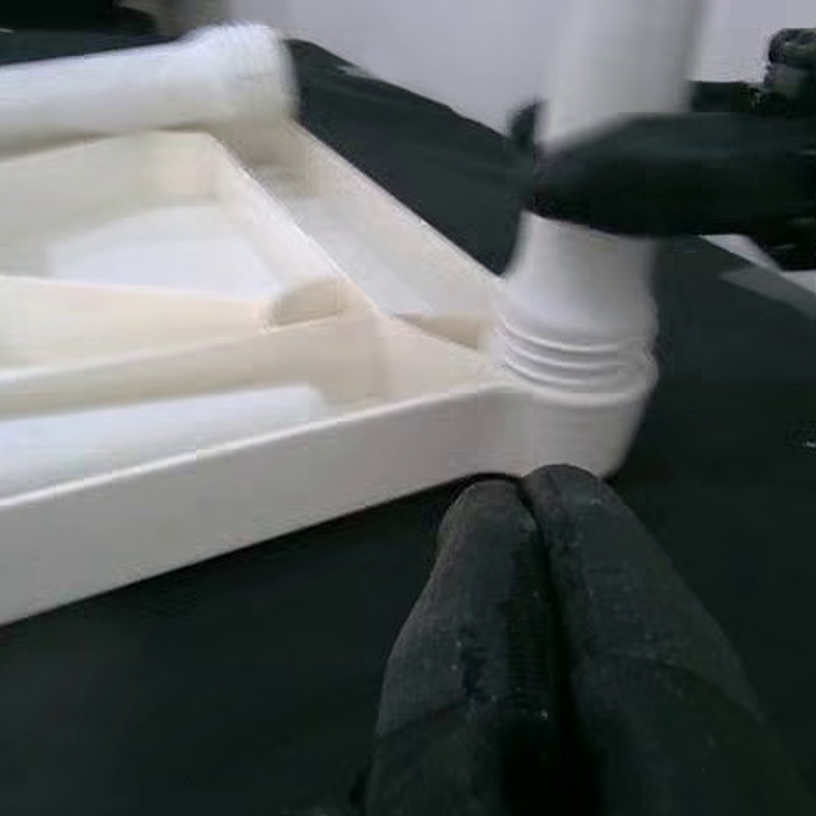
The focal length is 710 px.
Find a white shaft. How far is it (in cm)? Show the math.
Location: (225, 74)
Edge pixels: (94, 56), (106, 134)
Size in the image = √((106 - 94)² + (134 - 56)²) = 79 px
Physical size ≈ 4.0 cm
Depth = focal length · physical size / size in the image = 710 · 4.0 / 79 = 35.9 cm
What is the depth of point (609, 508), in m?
0.081
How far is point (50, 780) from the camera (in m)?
0.162
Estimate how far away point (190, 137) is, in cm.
38.1
